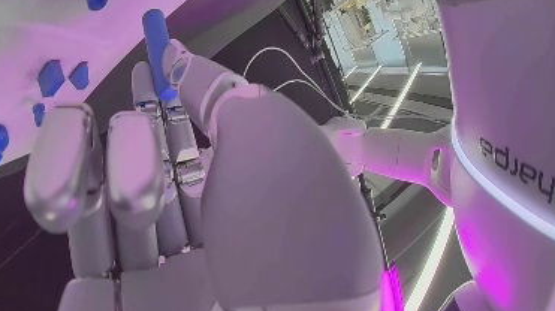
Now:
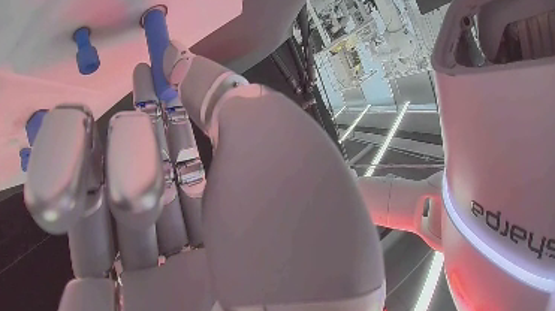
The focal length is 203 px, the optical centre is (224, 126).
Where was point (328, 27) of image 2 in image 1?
out of view
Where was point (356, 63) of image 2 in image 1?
[367, 22]
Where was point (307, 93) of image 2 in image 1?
[316, 48]
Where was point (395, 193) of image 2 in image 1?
[405, 145]
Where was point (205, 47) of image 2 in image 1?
out of view
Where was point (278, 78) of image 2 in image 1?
[286, 34]
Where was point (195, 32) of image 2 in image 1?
out of view
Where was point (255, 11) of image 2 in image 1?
out of view
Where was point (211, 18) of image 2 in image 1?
out of view
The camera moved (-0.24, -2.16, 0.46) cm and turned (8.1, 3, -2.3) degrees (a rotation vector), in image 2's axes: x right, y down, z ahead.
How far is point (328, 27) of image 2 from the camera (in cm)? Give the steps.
Same point in image 1: out of view, so can't triangulate
Estimated depth ≈ 302.4 cm
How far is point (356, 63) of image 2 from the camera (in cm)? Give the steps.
Same point in image 1: (367, 22)
Lens distortion: too large to triangulate
Estimated depth ≈ 267.5 cm
